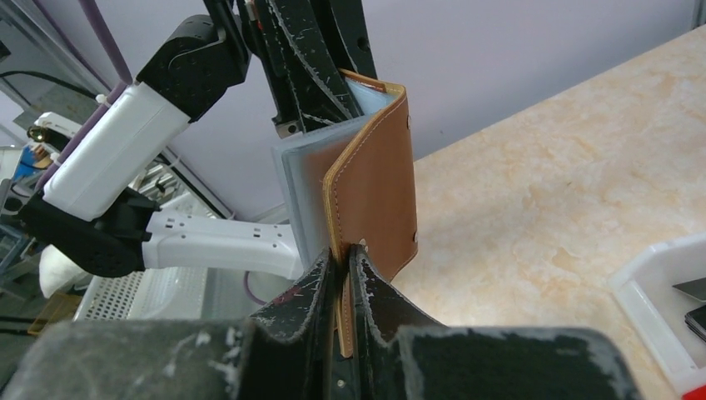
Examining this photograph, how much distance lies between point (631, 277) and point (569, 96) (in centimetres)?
40.8

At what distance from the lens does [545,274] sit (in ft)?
1.534

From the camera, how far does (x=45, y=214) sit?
1.150 feet

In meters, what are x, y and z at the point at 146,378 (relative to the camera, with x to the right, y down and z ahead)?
(-0.017, 0.015, 0.030)

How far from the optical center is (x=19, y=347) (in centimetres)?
247.7

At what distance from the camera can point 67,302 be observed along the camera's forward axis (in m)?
2.330

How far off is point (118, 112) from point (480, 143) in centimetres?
58.2

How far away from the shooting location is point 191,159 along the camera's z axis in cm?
72.2

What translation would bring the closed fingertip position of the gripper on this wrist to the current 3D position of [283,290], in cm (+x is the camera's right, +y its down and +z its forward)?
(-12.1, 13.7, 49.6)

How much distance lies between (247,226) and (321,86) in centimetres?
29.0

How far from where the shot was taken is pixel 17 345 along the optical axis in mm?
2484

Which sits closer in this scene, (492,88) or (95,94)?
(95,94)

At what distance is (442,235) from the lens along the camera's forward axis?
1.916ft

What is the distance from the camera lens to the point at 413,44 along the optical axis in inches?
25.20

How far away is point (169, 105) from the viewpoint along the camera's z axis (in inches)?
12.38

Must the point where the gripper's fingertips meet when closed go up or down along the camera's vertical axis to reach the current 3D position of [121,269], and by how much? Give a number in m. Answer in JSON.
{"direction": "down", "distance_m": 0.057}

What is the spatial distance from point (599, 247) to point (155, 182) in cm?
124.2

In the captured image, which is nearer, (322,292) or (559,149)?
(322,292)

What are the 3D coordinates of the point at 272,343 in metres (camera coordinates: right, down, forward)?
(-0.009, 0.016, 0.040)

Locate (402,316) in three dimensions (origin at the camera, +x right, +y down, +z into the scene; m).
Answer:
(0.011, 0.025, 0.078)

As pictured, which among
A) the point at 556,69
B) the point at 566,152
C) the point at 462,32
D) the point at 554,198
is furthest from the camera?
the point at 556,69

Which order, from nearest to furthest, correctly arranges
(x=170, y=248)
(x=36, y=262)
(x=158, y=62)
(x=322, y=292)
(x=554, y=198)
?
(x=322, y=292)
(x=158, y=62)
(x=170, y=248)
(x=554, y=198)
(x=36, y=262)

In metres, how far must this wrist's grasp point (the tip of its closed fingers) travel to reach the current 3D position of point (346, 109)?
0.100

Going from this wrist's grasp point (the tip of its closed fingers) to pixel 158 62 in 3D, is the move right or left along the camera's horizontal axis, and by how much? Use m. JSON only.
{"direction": "left", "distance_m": 0.154}

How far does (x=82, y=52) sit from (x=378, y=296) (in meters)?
0.702

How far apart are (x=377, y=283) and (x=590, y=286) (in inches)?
17.41

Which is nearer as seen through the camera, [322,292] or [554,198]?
[322,292]
